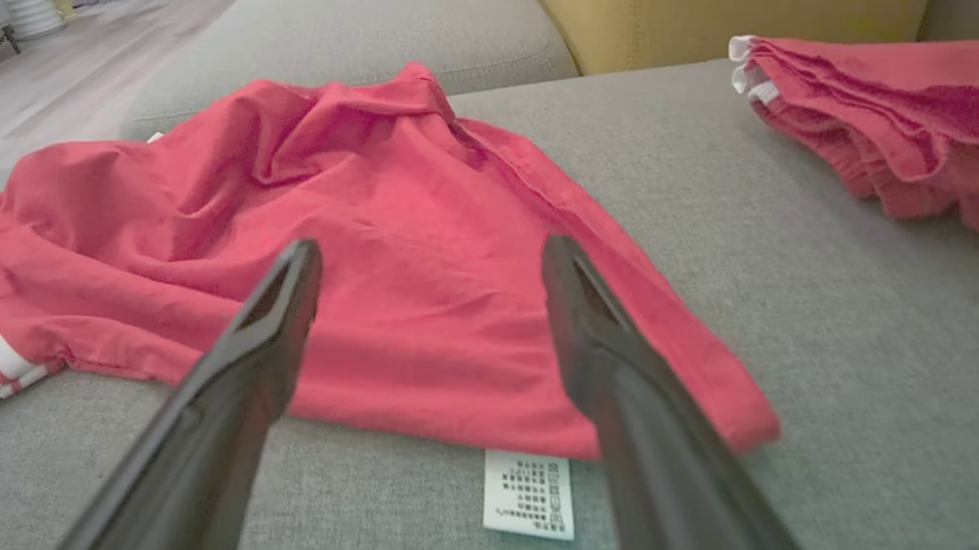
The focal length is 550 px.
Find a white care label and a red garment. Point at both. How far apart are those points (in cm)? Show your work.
White care label: at (524, 479), depth ≈ 16.8 cm
Red garment: at (104, 268), depth ≈ 24.7 cm
Difference in the image plane ≈ 18.5 cm
Depth difference = 24.7 − 16.8 = 7.9 cm
Distance = √(difference in the image plane² + depth difference²) = √(18.5² + 7.9²) = 20.1 cm
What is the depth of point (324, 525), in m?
0.17
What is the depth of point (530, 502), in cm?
16.2
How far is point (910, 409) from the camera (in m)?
0.17
